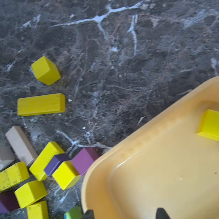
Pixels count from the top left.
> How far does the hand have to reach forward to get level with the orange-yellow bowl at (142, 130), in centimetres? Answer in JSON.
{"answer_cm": 9.9}
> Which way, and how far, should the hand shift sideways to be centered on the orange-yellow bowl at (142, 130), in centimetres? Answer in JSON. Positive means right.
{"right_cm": 2.0}
